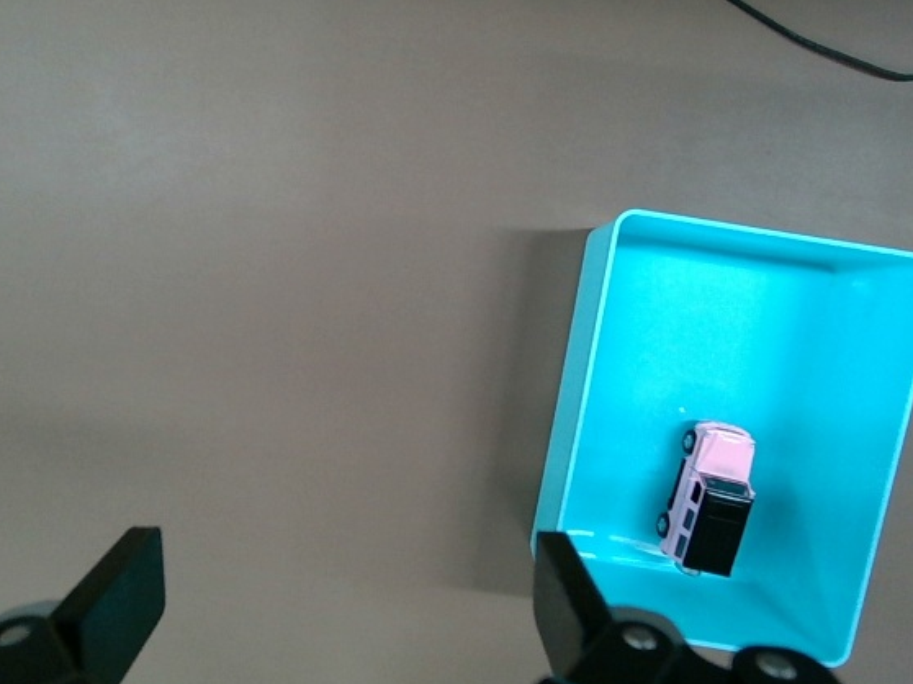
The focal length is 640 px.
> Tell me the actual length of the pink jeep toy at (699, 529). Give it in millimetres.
Approximately 128 millimetres
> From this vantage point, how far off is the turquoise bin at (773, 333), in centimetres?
Approximately 55.7 centimetres
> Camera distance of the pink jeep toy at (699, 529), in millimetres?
Approximately 531 millimetres
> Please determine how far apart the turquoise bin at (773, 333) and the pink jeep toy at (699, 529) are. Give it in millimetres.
Approximately 184 millimetres
